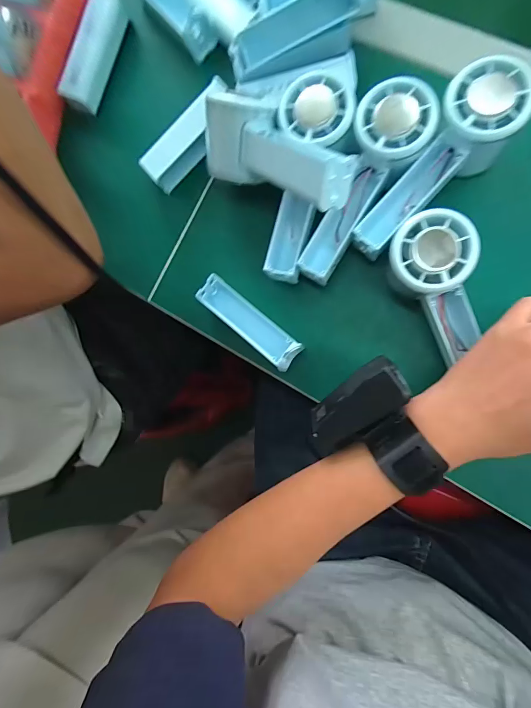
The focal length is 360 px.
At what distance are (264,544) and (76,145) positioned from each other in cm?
43.5

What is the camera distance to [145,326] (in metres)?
0.530

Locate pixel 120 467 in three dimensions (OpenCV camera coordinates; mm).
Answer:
(-399, 318, 1015)

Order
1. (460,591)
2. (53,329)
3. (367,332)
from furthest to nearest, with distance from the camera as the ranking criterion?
(53,329) > (460,591) > (367,332)

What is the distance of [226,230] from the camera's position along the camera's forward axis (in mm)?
355

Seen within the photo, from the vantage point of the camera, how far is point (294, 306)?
1.107 feet

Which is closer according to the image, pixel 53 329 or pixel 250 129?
pixel 250 129

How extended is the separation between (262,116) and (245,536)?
30.9 cm

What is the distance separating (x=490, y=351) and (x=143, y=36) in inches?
17.86

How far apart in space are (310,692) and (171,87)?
577mm

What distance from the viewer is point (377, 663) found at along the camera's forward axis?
0.279 metres

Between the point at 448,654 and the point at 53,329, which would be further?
the point at 53,329

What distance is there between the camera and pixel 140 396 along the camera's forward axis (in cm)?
53.5

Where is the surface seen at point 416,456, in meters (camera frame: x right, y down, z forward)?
(0.095, 0.065, 0.224)

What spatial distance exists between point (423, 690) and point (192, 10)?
1.938 feet

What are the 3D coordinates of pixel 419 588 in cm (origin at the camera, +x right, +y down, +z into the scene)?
(14.7, 22.5, 33.6)

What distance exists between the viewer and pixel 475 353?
24.1cm

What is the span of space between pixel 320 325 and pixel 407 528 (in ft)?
0.799

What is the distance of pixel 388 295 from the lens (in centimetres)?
31.9

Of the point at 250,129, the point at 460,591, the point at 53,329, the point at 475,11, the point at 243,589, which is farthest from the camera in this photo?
the point at 475,11

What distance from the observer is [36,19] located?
35.8cm

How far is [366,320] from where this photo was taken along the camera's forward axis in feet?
1.067

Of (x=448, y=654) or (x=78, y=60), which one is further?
(x=78, y=60)
